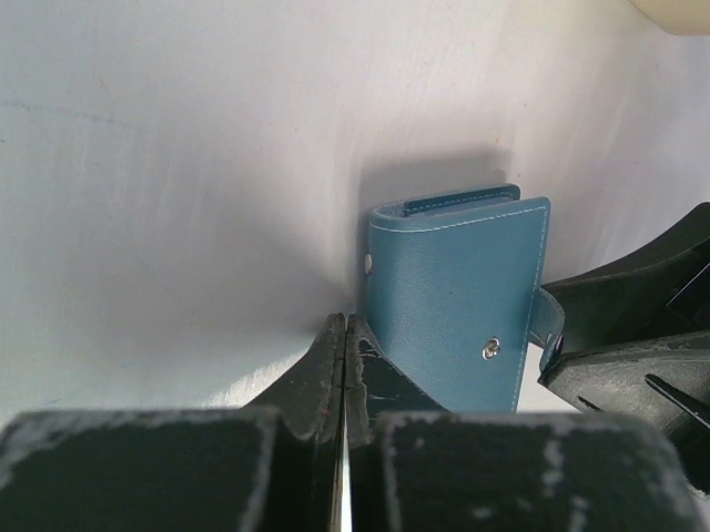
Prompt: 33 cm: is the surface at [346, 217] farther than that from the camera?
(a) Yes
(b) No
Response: b

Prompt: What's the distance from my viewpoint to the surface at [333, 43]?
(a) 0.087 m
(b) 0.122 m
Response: b

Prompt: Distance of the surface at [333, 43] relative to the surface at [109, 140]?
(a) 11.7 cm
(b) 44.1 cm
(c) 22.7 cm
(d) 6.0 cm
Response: d

